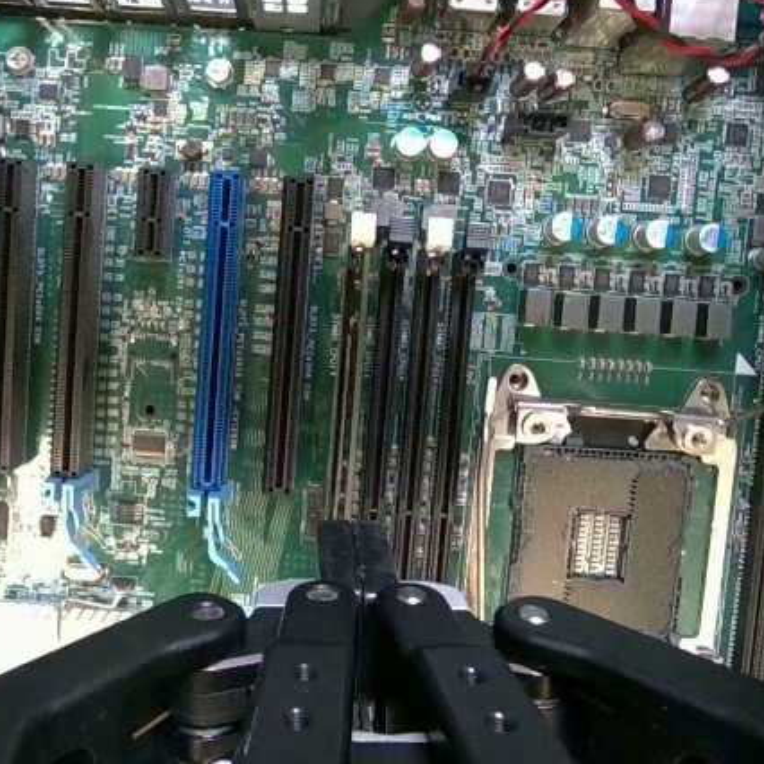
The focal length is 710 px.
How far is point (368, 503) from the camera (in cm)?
20.5
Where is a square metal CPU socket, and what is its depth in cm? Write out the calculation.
Location: (603, 504)
Edge pixels: (517, 523), (686, 548)
Span in pixels = √((686 − 517)² + (548 − 523)²) = 171 px
Actual span ≈ 5.1 cm
Depth = focal length × actual span / span in pixels = 710 × 5.1 / 171 = 21.2 cm
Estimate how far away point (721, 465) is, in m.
0.20
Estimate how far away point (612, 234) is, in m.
0.20
